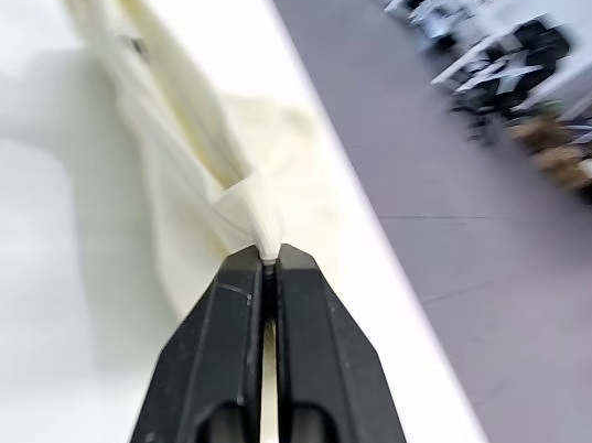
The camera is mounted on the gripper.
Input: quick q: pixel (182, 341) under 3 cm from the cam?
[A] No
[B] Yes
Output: A
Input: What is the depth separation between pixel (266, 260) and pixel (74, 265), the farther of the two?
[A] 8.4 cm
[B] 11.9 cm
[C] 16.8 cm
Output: B
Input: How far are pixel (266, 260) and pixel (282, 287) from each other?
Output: 1.5 cm
